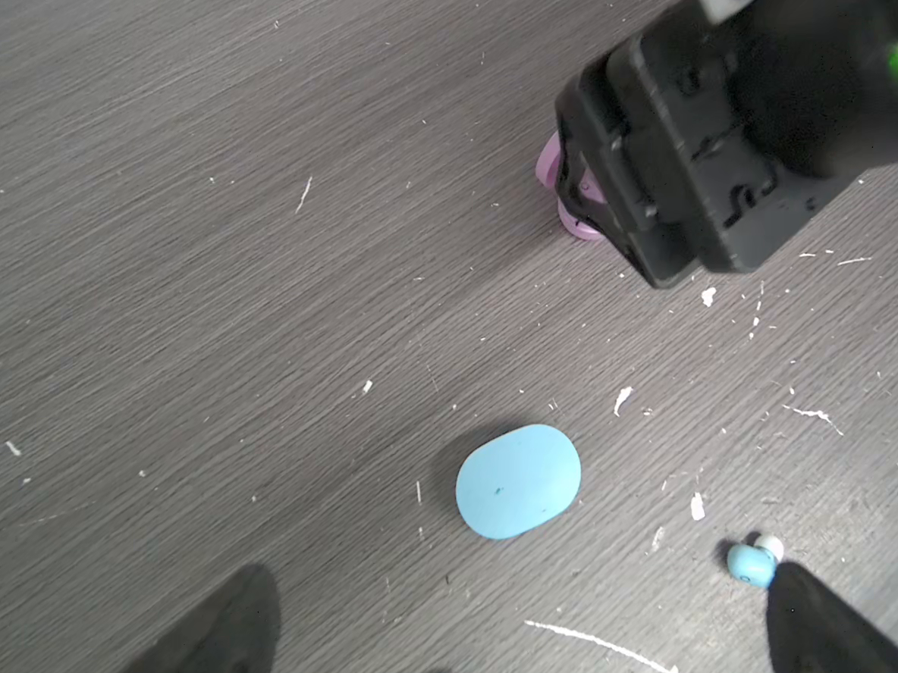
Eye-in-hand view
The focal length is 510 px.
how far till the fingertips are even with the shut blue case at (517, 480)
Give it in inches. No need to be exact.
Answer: 4 in ahead.
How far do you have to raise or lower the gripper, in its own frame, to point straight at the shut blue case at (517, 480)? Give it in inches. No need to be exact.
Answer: Move the gripper 3 in down.
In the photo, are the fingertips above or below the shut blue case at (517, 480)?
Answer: The fingertips appear below the shut blue case at (517, 480) in the photo.
